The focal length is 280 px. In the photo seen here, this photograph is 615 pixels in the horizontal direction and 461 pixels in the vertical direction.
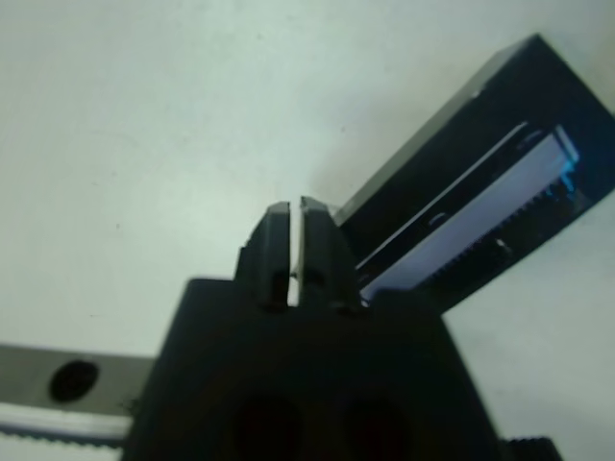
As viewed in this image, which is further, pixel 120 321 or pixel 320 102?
pixel 120 321

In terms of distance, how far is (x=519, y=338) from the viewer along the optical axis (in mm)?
135

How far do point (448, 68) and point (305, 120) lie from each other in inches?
2.28

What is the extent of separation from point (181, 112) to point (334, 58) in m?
0.08

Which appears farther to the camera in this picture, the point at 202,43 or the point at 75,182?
the point at 75,182

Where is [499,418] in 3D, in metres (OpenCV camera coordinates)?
(0.114, 0.102, 0.152)

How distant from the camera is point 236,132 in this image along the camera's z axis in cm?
13.4

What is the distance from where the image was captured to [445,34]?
0.341 ft

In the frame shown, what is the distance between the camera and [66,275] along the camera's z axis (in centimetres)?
19.6

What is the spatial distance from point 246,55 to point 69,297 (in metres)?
0.20

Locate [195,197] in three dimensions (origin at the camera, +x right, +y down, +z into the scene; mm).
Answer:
(-51, -18, 151)

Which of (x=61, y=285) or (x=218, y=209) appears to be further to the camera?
(x=61, y=285)

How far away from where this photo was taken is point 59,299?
207 mm

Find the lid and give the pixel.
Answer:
(480, 182)

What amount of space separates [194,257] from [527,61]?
0.16m

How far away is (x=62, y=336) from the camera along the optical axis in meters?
0.22

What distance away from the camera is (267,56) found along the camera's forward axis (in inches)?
4.75

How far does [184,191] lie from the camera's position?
0.497 feet
